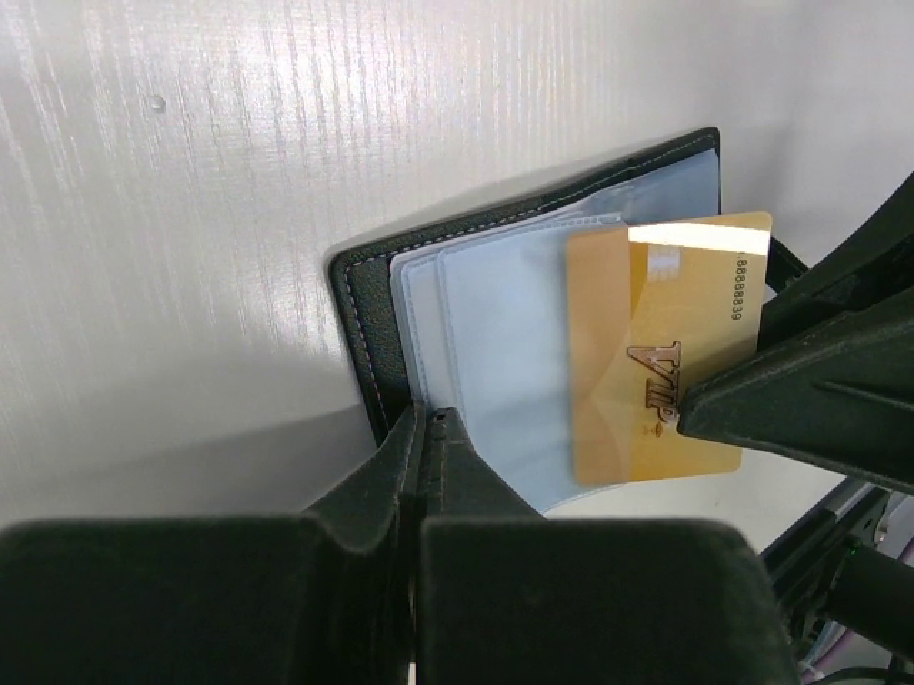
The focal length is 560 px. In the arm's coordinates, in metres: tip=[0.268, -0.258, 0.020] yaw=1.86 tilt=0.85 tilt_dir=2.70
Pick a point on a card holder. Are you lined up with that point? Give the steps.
Card holder: at (360, 270)
Going straight down, the gripper lands at: (422, 412)
Offset right in the picture: about -0.018 m
Offset up in the picture: about 0.041 m
Picture right, in the arm's axes = (cos(yaw), sin(yaw)) = (cos(1.86), sin(1.86)) = (-0.285, 0.958)
Picture up, in the arm's axes = (-sin(yaw), cos(yaw)) = (-0.958, -0.285)
Move = offset right * picture right + offset up * picture up = -0.018 * (-0.285, 0.958) + 0.041 * (-0.958, -0.285) = (-0.034, -0.029) m
Goal = tip + move = (0.268, -0.258) + (-0.034, -0.029) = (0.234, -0.287) m
Length of the move = sqrt((-0.034)^2 + (-0.029)^2) = 0.045 m
Lined up (within 0.02 m)? 0.045 >= 0.02, so no
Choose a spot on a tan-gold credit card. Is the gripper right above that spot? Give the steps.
Tan-gold credit card: at (664, 296)
Going straight down, the gripper lands at: (422, 412)
Offset right in the picture: about 0.057 m
Offset up in the picture: about 0.031 m
Picture right, in the arm's axes = (cos(yaw), sin(yaw)) = (cos(1.86), sin(1.86)) = (-0.285, 0.958)
Picture up, in the arm's axes = (-sin(yaw), cos(yaw)) = (-0.958, -0.285)
Move = offset right * picture right + offset up * picture up = 0.057 * (-0.285, 0.958) + 0.031 * (-0.958, -0.285) = (-0.046, 0.046) m
Goal = tip + move = (0.268, -0.258) + (-0.046, 0.046) = (0.222, -0.212) m
Length of the move = sqrt((-0.046)^2 + 0.046^2) = 0.065 m
Lined up (within 0.02 m)? 0.065 >= 0.02, so no
